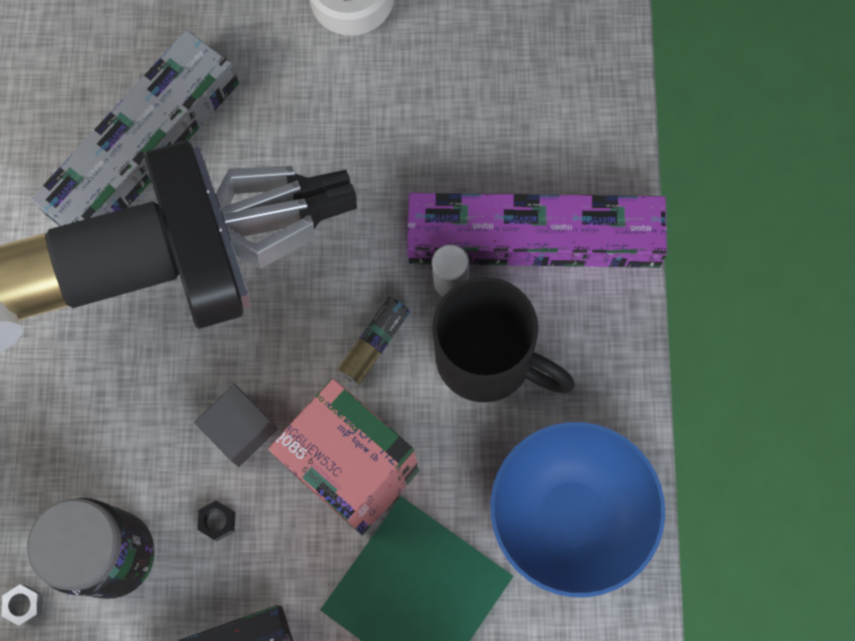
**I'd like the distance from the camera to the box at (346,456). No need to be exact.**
Roughly 85 cm from the viewpoint.

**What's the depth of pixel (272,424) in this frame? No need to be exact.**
Depth: 94 cm.

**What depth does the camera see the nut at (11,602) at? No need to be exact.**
Around 94 cm.

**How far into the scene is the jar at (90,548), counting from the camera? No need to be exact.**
The depth is 85 cm.

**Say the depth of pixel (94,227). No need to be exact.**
The camera is 85 cm from pixel (94,227).

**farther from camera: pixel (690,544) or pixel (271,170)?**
My answer is pixel (690,544).

